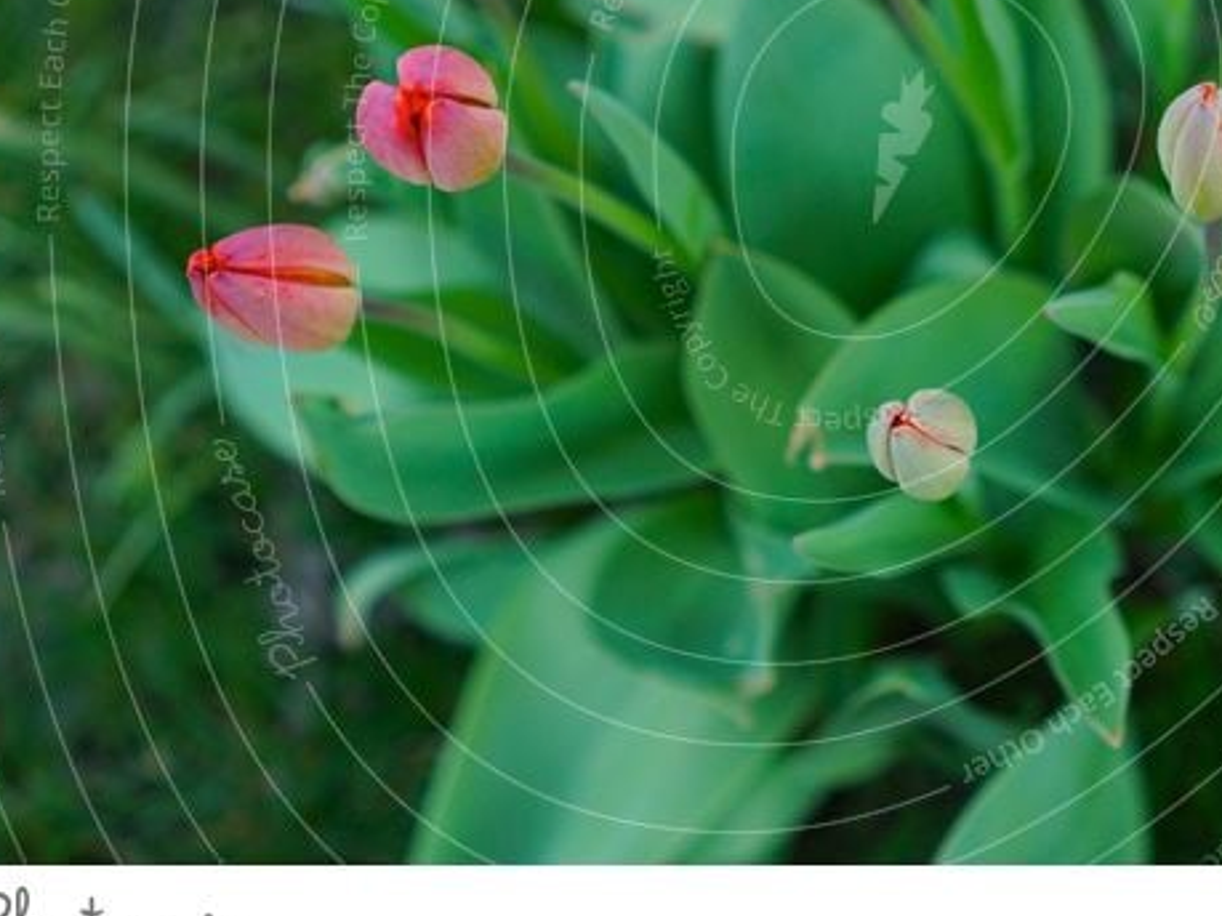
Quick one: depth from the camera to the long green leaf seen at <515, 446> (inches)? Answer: About 38.3 inches.
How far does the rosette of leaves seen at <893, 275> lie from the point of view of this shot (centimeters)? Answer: Roughly 103.0 centimeters from the viewpoint.
